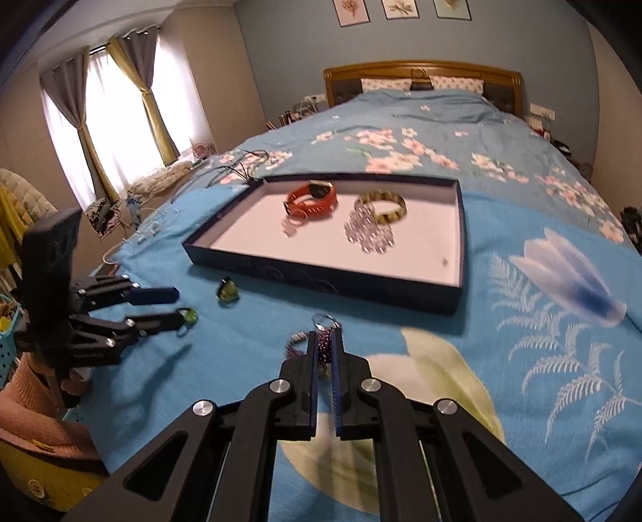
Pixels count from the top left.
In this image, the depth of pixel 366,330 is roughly 0.173 m.
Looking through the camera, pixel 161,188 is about 1.738 m away.
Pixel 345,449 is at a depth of 0.117 m.
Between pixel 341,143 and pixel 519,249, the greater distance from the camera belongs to pixel 341,143.
